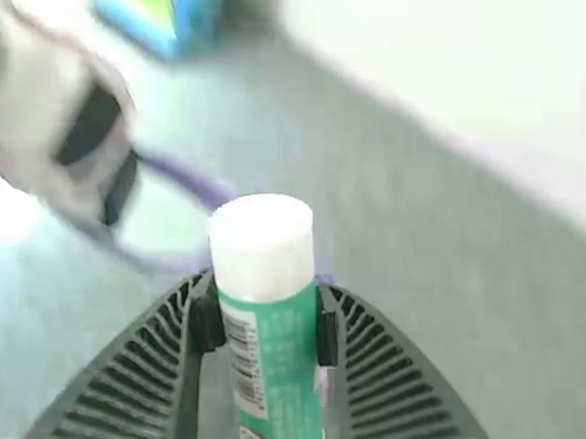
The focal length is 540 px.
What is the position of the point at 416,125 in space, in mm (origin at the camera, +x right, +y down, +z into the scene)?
(130, -100, 566)

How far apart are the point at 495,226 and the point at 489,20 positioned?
180mm

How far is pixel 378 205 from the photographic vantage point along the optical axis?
50.2 centimetres

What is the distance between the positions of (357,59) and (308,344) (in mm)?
489

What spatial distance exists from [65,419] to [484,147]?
495 mm

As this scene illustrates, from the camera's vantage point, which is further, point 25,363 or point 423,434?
point 25,363

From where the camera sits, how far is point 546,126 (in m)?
0.47

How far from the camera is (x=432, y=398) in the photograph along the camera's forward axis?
0.09 metres

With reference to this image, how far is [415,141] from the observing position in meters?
0.56

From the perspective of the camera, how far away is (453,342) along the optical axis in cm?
40.8

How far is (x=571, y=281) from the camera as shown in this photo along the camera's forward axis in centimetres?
45.5

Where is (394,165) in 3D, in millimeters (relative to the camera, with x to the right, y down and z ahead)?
(102, -54, 542)

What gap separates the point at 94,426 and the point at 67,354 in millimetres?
321

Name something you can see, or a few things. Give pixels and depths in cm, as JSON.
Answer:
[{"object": "glue stick", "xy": [264, 329], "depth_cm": 12.1}]

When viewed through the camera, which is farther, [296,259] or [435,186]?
[435,186]

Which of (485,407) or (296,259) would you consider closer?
(296,259)

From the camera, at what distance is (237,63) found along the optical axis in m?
0.64

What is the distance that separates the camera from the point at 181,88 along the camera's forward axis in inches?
24.04
